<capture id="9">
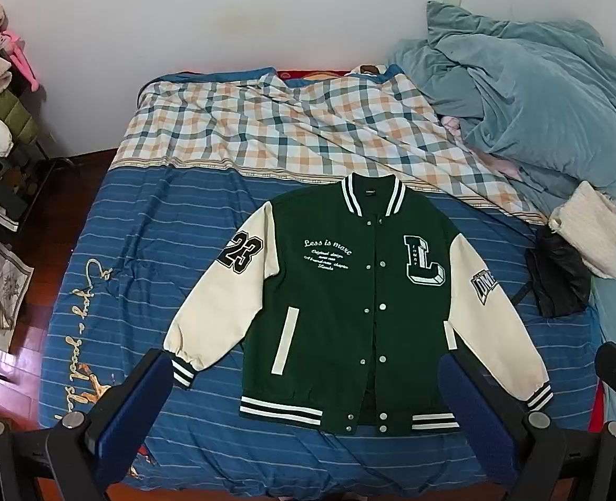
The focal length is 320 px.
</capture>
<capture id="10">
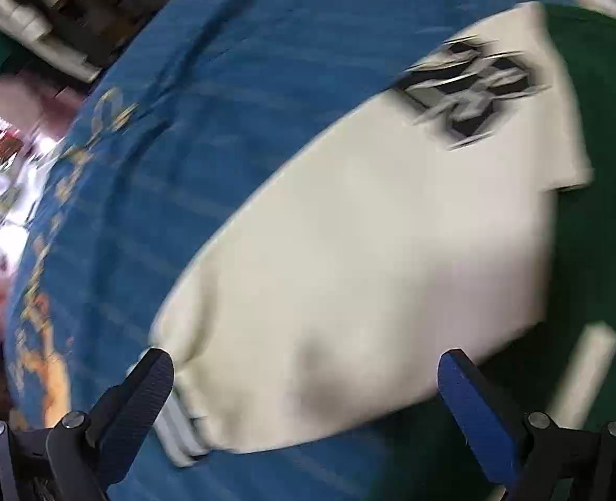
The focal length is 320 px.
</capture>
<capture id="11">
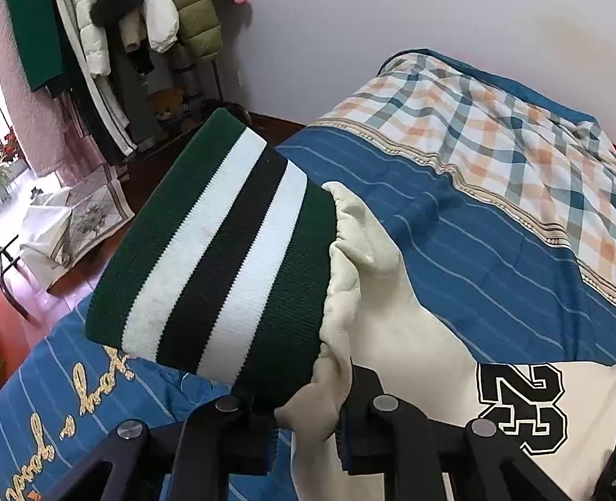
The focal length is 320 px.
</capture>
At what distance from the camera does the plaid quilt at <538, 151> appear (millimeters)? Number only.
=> 472
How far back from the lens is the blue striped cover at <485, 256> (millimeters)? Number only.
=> 350
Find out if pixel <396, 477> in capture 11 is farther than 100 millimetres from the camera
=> Nope
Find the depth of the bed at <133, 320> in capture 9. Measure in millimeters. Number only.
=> 546
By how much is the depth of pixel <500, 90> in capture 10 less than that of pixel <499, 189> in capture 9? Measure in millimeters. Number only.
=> 508
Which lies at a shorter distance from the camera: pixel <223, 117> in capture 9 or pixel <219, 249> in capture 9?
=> pixel <219, 249> in capture 9
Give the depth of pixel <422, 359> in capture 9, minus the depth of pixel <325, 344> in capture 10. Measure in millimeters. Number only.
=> 343
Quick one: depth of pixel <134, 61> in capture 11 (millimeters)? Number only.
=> 890
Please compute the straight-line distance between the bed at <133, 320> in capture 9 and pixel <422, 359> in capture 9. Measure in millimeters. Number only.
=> 530
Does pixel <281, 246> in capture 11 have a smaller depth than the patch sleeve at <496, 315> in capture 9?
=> Yep
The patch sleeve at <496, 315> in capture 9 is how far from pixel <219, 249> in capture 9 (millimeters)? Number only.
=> 561
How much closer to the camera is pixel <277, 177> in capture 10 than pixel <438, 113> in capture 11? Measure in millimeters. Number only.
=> 357
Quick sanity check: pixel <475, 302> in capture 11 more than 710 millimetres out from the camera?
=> Nope
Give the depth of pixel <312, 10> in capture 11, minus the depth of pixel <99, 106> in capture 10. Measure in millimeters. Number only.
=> 553
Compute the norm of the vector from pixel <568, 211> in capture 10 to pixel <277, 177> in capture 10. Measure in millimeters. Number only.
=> 177
